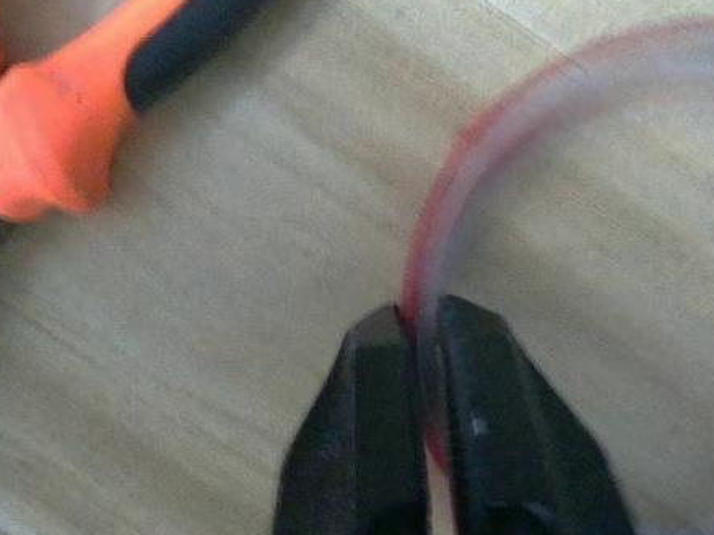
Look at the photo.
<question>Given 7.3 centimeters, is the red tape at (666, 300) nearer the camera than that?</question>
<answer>No</answer>
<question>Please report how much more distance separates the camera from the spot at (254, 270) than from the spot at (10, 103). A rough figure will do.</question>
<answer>~2 centimeters</answer>
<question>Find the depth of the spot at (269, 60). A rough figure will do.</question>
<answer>~10 centimeters</answer>
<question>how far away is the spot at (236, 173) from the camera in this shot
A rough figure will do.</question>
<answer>~11 centimeters</answer>
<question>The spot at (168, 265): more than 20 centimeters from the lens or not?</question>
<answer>No</answer>
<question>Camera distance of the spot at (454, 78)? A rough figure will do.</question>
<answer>~10 centimeters</answer>
